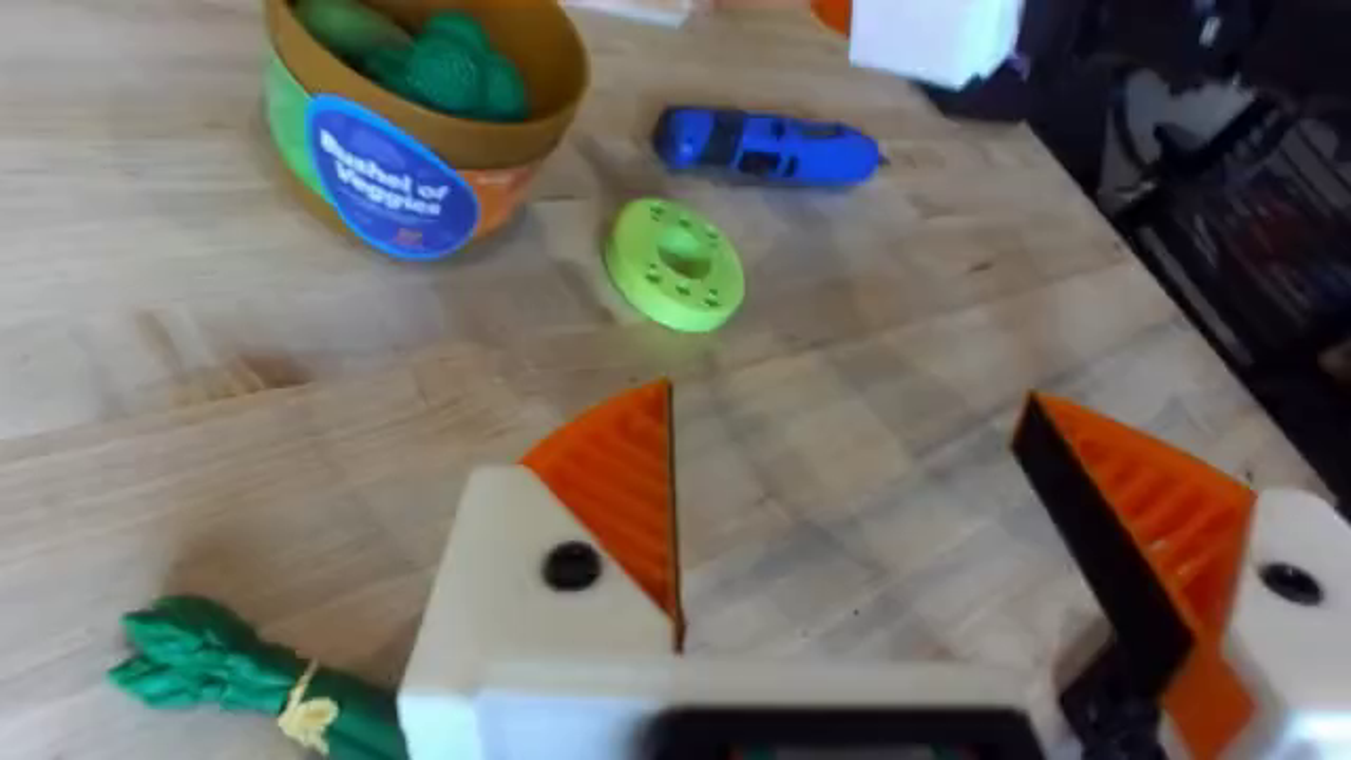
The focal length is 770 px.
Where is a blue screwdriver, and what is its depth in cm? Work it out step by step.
Pixel: (765, 146)
Opposite edges: (763, 182), (771, 115)
Size in the image = sqrt((771 - 763)^2 + (182 - 115)^2) = 67 px
Real size: about 4.5 cm
Distance = focal length * real size / size in the image = 770 * 4.5 / 67 = 51.7 cm
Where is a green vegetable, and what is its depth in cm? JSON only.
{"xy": [212, 672], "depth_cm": 23.5}
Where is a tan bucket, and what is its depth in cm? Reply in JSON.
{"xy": [402, 180], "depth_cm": 32.0}
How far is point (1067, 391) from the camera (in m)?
0.637
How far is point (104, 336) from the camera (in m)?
0.290
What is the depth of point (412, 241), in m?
0.356
